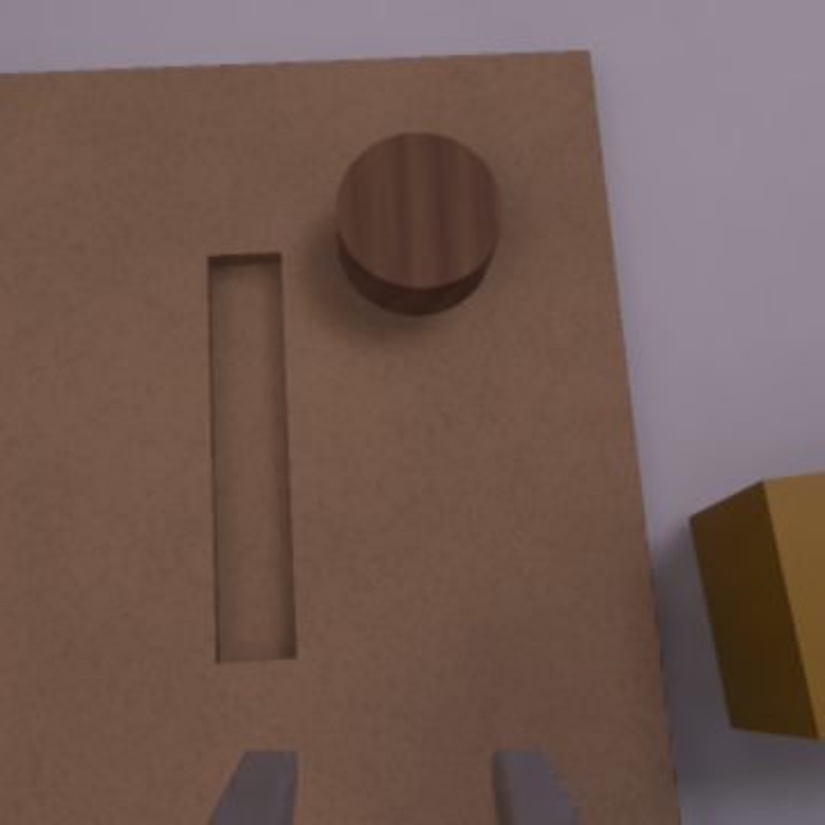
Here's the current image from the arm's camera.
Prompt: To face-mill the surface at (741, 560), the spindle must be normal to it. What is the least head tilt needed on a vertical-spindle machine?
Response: 90°

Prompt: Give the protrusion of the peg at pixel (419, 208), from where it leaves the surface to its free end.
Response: 1.4 centimeters

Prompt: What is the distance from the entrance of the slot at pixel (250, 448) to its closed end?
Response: 0.5 centimeters

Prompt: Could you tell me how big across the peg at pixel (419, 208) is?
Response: 2.8 centimeters

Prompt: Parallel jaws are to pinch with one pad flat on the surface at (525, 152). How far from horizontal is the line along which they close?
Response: 90°

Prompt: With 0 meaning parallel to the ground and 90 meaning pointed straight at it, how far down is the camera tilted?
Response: 76°

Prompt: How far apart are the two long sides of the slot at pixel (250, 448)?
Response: 1.3 centimeters

